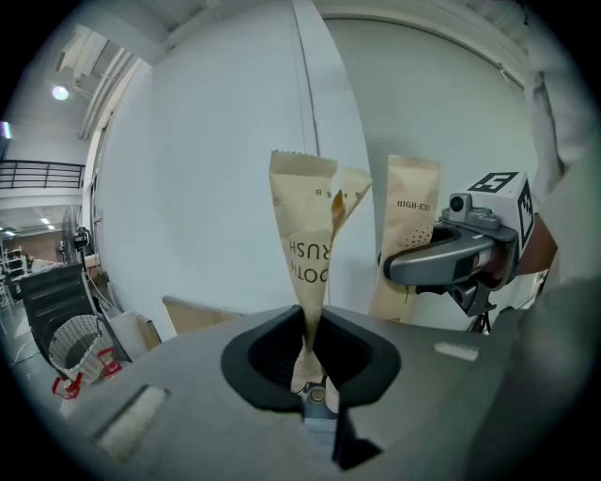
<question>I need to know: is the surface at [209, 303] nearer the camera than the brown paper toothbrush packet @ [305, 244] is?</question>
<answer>Nope</answer>
